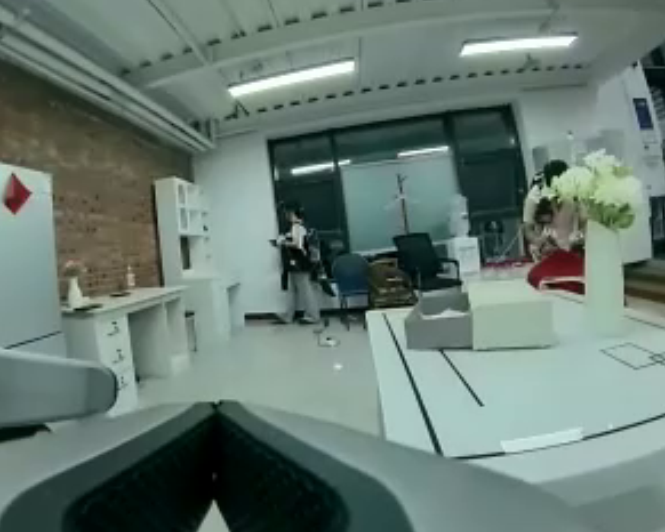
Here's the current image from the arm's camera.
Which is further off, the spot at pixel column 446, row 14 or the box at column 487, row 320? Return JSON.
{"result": "spot at pixel column 446, row 14"}
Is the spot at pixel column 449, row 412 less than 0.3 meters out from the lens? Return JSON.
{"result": false}
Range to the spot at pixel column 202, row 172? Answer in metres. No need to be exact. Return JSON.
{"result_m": 4.4}
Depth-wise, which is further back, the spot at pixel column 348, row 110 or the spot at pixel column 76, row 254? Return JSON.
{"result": "spot at pixel column 348, row 110"}
